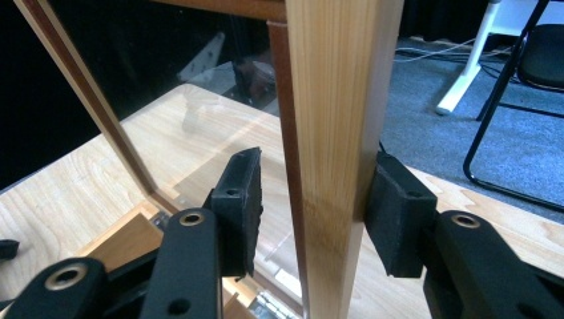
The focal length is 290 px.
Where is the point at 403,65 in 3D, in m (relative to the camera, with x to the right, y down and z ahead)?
(0.690, -0.528, 1.627)

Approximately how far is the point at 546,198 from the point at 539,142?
0.284m

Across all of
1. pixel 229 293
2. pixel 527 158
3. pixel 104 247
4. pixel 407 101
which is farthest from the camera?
pixel 407 101

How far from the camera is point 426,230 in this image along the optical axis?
0.073 m

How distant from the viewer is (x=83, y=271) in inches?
2.22

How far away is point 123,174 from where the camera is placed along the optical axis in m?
0.438

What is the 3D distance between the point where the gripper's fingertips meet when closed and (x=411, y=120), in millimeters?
1344

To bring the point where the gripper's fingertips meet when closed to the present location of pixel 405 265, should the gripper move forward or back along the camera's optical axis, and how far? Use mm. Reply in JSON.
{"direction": "back", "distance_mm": 35}

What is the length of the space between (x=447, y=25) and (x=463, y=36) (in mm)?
105

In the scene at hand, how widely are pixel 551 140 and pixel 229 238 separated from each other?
1498mm

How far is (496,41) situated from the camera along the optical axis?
153.4 cm

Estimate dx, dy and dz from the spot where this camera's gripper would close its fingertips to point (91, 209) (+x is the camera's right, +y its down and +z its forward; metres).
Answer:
(-0.272, 0.063, 0.285)

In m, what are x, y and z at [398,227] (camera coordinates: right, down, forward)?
(0.030, 0.018, 0.075)

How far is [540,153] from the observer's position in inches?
42.75

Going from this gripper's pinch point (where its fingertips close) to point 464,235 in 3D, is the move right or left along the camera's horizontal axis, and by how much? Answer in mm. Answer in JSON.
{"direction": "right", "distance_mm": 31}

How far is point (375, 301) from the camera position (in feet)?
0.900

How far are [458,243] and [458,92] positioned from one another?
1549mm

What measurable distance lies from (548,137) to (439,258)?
147.9cm

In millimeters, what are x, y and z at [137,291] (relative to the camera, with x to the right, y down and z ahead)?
(-32, 29, 63)

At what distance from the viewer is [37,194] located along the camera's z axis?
43.1 cm

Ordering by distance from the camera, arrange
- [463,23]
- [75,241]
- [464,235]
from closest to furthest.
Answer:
1. [464,235]
2. [75,241]
3. [463,23]

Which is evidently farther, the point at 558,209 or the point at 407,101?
the point at 407,101

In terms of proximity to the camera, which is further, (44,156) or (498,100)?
(498,100)

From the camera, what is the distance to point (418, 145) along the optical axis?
1199 millimetres

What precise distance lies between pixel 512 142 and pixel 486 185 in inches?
10.82

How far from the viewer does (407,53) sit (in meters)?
1.689

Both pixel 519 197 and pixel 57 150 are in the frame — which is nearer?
pixel 57 150
